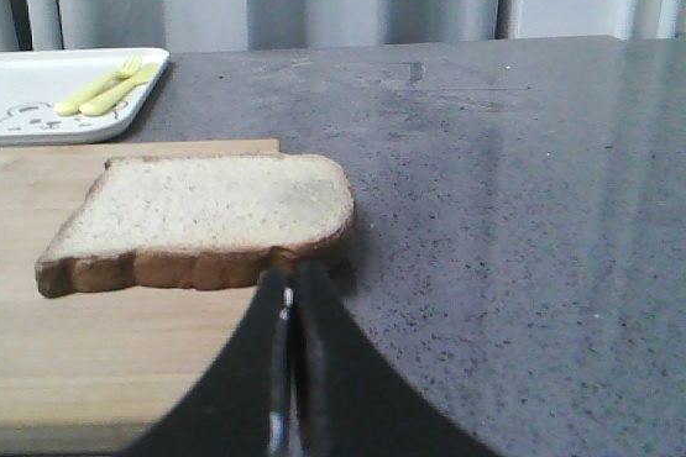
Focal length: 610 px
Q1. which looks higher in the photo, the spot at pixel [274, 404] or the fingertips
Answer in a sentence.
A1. The fingertips are higher in the photo.

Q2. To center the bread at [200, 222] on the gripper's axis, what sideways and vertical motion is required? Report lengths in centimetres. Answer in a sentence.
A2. In the end effector's frame, pointing the fingers straight at the bread at [200, 222] calls for a shift of 4.4 cm left and 6.3 cm down.

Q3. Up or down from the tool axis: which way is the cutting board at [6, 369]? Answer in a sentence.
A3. To aim directly at the cutting board at [6, 369], the end effector must shift, in its own frame, down.

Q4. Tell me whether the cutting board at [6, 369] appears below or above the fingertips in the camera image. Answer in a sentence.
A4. In the camera image, the cutting board at [6, 369] is below the fingertips.

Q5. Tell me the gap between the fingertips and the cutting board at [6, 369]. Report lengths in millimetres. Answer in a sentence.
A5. The Euclidean distance from the gripper fingertips to the cutting board at [6, 369] is 160 mm.

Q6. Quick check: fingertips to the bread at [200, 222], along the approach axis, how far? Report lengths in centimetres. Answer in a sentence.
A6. The approach-axis offset between the TCP and the bread at [200, 222] is 15.6 cm.

